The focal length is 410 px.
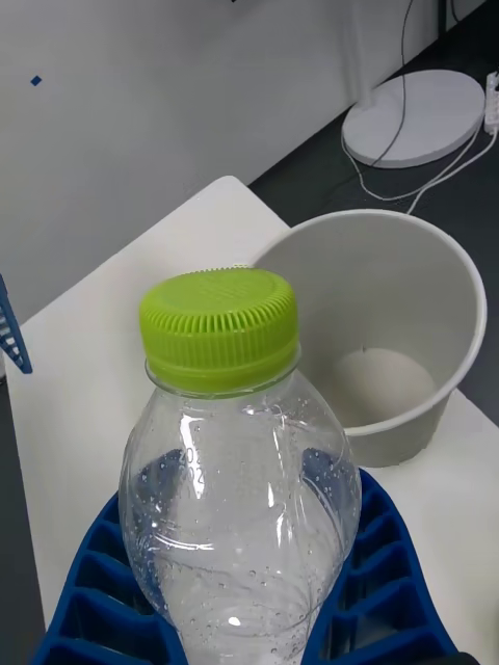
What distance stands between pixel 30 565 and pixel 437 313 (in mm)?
1657

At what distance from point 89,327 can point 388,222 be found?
600 millimetres

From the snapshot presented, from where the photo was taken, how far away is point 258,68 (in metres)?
1.593

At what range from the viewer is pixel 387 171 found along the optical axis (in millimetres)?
1687

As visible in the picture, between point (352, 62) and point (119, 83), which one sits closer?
point (119, 83)

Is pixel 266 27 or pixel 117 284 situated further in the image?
pixel 266 27

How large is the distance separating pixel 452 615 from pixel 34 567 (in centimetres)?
152.9

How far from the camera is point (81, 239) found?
167.5 cm

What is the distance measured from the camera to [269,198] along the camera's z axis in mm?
1876

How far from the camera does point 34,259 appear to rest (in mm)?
1621

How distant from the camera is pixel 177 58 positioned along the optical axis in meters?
1.421

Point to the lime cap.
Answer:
(217, 326)

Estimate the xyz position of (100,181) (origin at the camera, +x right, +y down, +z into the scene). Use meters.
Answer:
(-0.555, -0.594, 1.560)

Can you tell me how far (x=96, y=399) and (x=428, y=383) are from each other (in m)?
0.512

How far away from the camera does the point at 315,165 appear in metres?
1.871

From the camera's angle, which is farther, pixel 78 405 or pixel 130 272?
pixel 130 272

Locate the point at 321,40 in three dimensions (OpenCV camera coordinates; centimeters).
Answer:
(31.6, -121.4, 165.3)

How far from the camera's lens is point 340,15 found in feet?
5.326
